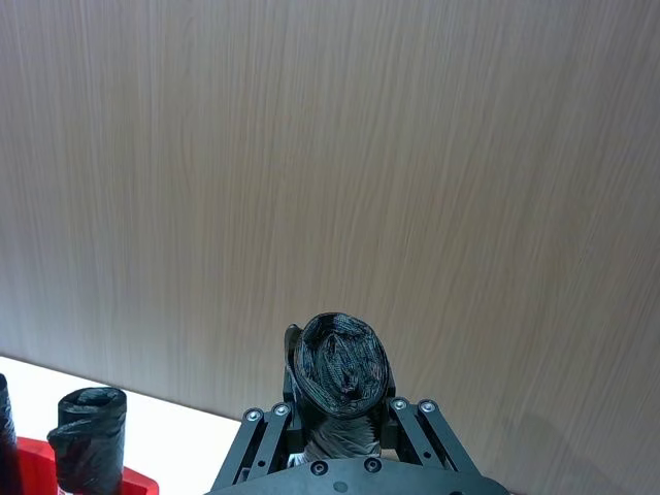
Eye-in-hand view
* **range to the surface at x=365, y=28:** 0.35 m
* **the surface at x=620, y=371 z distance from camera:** 0.40 m
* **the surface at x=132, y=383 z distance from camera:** 0.55 m
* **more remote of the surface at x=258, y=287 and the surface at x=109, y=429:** The surface at x=258, y=287
